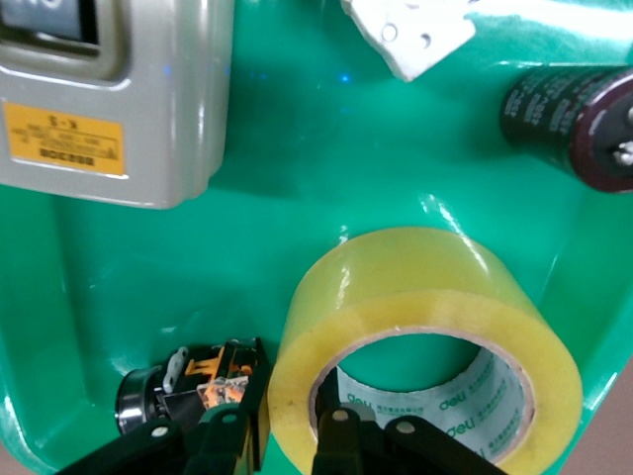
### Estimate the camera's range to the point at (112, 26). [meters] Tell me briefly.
Roughly 0.085 m.

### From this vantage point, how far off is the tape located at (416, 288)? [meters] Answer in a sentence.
The camera is 0.115 m from the tape located at (416, 288).

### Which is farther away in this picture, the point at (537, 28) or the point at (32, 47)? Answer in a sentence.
The point at (537, 28) is farther.

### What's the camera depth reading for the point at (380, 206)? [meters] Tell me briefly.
Estimated at 0.153 m.

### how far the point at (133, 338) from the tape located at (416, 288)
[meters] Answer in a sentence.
I get 0.148 m.

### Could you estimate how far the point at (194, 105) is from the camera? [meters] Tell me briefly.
About 0.101 m.

